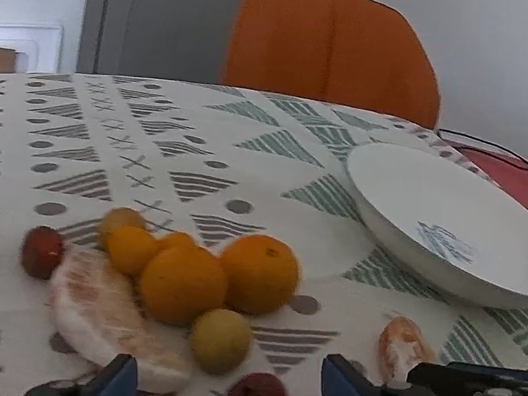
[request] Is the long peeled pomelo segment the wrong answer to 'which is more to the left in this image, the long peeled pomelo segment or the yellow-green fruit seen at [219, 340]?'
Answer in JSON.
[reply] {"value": "no"}
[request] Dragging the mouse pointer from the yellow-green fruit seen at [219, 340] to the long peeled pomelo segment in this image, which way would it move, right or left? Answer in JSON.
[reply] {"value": "left"}
